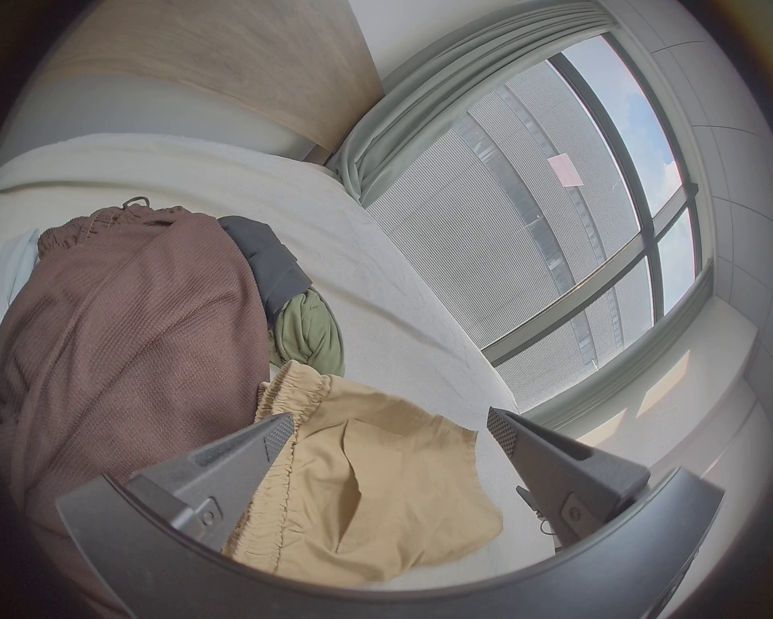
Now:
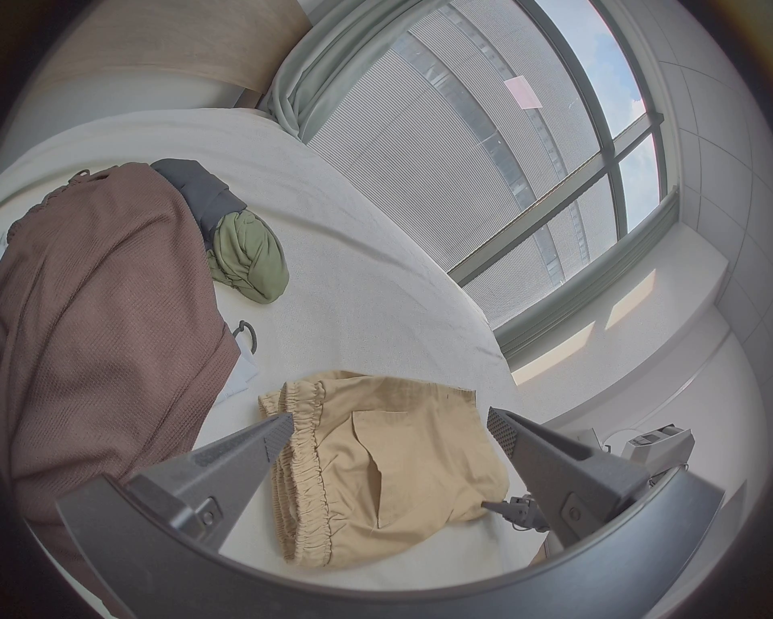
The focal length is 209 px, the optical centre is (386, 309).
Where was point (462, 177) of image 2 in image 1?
[507, 257]
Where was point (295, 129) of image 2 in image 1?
[357, 193]
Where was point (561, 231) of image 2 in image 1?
[597, 313]
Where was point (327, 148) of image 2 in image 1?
[382, 216]
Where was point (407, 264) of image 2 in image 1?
[448, 346]
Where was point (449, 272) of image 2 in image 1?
[483, 350]
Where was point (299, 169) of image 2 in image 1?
[358, 237]
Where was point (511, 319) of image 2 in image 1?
[542, 403]
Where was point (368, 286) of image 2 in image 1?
[413, 374]
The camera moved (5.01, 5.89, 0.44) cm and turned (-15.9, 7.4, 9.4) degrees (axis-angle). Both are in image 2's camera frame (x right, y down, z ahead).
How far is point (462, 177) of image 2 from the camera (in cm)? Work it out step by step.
In image 1: (507, 257)
Lens distortion: too large to triangulate
Estimated depth ~ 107.9 cm
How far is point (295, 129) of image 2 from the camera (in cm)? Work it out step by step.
In image 1: (357, 193)
Lens distortion: too large to triangulate
Estimated depth ~ 73.0 cm
